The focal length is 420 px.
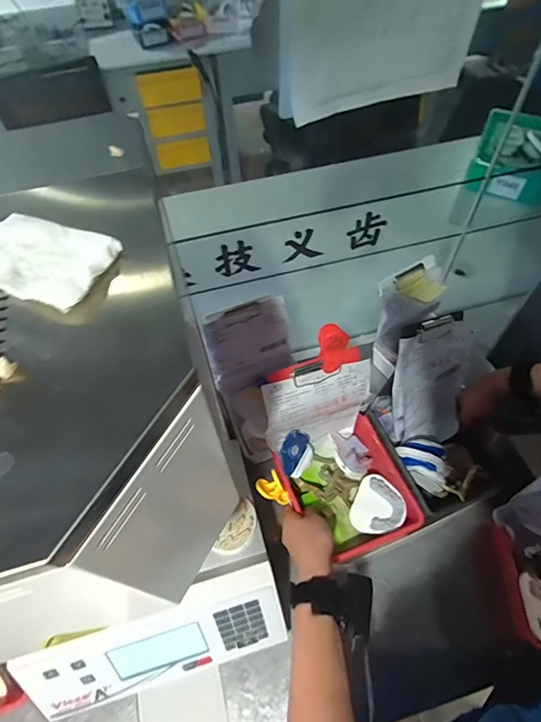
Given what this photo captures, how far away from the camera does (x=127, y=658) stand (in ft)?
1.764

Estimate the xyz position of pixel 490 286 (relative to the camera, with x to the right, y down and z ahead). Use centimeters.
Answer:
(56.5, -19.2, 109.0)

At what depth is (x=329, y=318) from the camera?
1051mm

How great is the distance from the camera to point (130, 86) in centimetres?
195.7

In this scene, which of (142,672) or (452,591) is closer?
(142,672)

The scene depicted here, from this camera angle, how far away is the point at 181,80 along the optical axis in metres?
2.070

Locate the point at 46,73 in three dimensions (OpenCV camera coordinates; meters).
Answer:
(-0.939, -1.203, 1.772)

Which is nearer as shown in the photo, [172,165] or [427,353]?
[427,353]

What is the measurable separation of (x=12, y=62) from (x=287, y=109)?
223.1 centimetres

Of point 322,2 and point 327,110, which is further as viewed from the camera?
point 327,110

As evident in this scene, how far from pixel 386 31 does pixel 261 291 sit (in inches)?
25.00

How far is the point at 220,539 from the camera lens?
0.580 metres

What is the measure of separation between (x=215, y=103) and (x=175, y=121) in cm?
23.2

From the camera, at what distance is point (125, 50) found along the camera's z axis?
2012 millimetres

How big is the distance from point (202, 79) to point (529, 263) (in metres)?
1.801

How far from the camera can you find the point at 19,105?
185.3 cm

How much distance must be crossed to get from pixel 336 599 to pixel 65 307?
42.0cm

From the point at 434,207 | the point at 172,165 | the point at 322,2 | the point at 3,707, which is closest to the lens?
the point at 322,2

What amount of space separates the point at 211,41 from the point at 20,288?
7.796 feet

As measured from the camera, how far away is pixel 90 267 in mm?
235

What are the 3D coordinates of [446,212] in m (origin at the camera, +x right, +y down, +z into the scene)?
(0.449, -0.378, 1.081)

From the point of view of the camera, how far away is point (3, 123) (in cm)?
191.5

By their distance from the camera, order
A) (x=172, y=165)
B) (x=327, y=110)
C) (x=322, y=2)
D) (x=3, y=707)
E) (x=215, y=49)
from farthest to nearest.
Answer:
(x=172, y=165) → (x=215, y=49) → (x=3, y=707) → (x=327, y=110) → (x=322, y=2)
